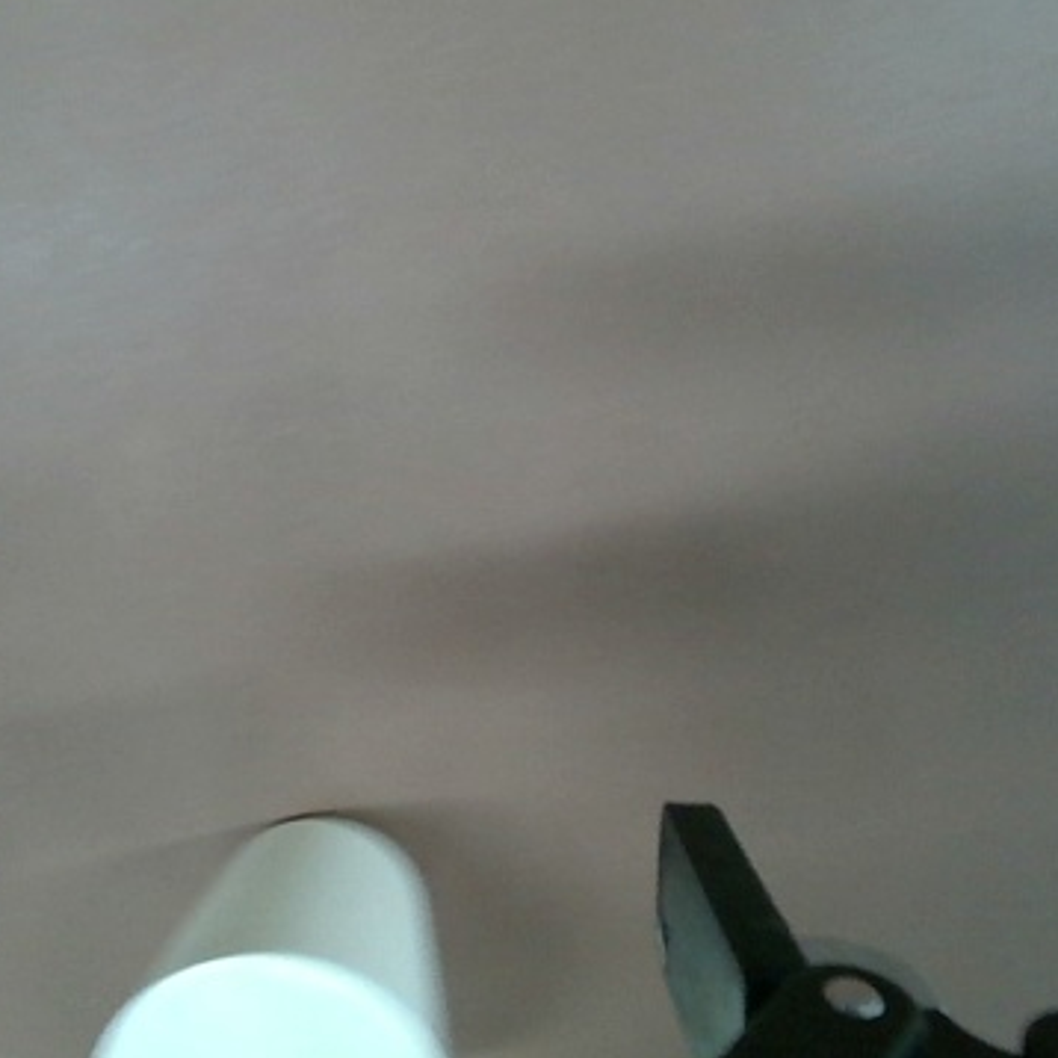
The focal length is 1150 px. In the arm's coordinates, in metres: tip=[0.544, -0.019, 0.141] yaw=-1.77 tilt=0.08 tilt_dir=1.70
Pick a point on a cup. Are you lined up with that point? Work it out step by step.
Cup: pixel (288, 1012)
Where the gripper would land: (396, 600)
Offset right in the picture ≈ -0.018 m
Offset up in the picture ≈ -0.066 m
Picture right, in the arm's axes = (cos(yaw), sin(yaw)) = (cos(-1.77), sin(-1.77)) = (-0.198, -0.980)
Picture up, in the arm's axes = (-sin(yaw), cos(yaw)) = (0.980, -0.198)
Move = offset right · picture right + offset up · picture up = -0.018 · (-0.198, -0.980) + (-0.066) · (0.980, -0.198) = (-0.061, 0.031) m
New position = tip + move = (0.544, -0.019) + (-0.061, 0.031) = (0.483, 0.012) m
Length of the move = √((-0.061)² + 0.031²) = 0.068 m
Lined up (within 0.02 m)? 0.068 ≥ 0.02, so no
